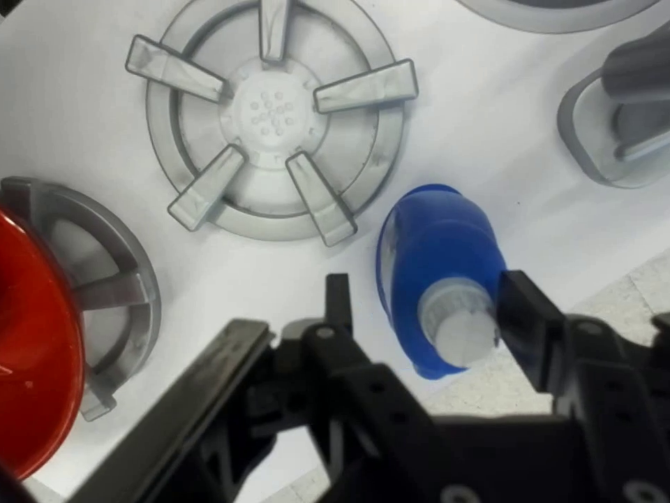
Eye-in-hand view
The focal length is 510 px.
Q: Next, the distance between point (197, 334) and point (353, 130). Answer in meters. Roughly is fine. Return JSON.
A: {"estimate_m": 0.15}
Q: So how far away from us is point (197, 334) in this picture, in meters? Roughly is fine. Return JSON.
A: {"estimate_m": 0.30}
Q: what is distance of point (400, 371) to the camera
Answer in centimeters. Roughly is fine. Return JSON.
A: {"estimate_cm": 30}
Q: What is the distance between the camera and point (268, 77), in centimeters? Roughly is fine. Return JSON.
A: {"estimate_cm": 26}
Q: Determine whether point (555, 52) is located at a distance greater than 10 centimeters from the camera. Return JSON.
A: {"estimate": true}
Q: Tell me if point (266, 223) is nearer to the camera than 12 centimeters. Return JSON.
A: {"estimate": false}
